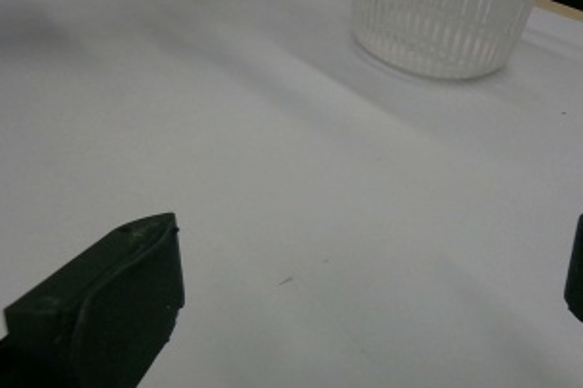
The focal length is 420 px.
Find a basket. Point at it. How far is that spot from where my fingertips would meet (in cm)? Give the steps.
Where the fingertips would meet: pixel (371, 227), depth ≈ 11.2 cm
Basket: pixel (446, 19), depth ≈ 26.4 cm
Ahead = object depth − fingertip depth = 26.4 − 11.2 = 15.2 cm
Right of the fingertips ≈ 6.0 cm
Down from the fingertips ≈ -12.4 cm
Distance = √(ahead² + right² + down²) = √(15.2² + 6.0² + (-12.4)²) = 20.5 cm
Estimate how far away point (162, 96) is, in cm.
26.2
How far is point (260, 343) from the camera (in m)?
0.15
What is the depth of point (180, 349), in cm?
14.6
